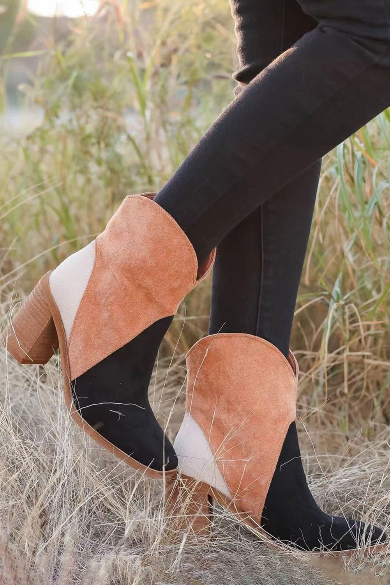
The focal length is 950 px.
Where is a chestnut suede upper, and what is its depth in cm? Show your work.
Position in the image: (242, 409)
Endpoints: (232, 333), (258, 521)
Size in pixels = √((258 − 232)² + (521 − 333)²) = 190 px
Physical size ≈ 19.2 cm
Distance from the camera = focal length × physical size ÷ size in pixels = 950 × 19.2 ÷ 190 = 96.0 cm
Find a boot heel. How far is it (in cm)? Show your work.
Position in the image: (188, 505)
Endpoints: (177, 477), (201, 535)
Size in pixels = √((201 − 177)² + (535 − 477)²) = 63 px
Physical size ≈ 6.4 cm
Distance from the camera = focal length × physical size ÷ size in pixels = 950 × 6.4 ÷ 63 = 96.5 cm
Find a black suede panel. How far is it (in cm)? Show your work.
Position in the image: (127, 400)
Endpoints: (121, 347), (136, 460)
Size in pixels = √((136 − 121)² + (460 − 347)²) = 114 px
Physical size ≈ 11.1 cm
Distance from the camera = focal length × physical size ÷ size in pixels = 950 × 11.1 ÷ 114 = 92.5 cm
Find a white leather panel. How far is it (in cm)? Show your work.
Position in the image: (72, 283)
Endpoints: (67, 339), (94, 240)
Size in pixels = √((94 − 67)² + (339 − 240)²) = 103 px
Physical size ≈ 10.1 cm
Distance from the camera = focal length × physical size ÷ size in pixels = 950 × 10.1 ÷ 103 = 93.2 cm
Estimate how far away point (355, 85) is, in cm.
83.7
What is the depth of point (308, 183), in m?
0.965
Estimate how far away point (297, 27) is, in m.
0.933
